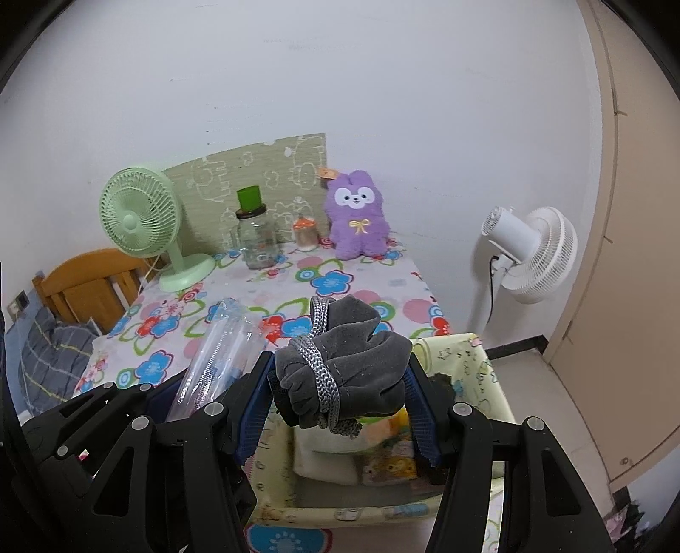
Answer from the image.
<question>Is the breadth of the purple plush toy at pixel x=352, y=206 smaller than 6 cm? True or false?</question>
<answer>False.</answer>
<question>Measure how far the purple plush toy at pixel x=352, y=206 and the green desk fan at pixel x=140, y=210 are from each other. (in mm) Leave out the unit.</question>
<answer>460</answer>
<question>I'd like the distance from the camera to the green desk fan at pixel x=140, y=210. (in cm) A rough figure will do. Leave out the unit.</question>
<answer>40</answer>
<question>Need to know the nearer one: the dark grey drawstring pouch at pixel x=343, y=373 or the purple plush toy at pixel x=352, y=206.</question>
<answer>dark grey drawstring pouch</answer>
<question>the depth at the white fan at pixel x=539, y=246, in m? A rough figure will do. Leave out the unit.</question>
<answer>0.52</answer>
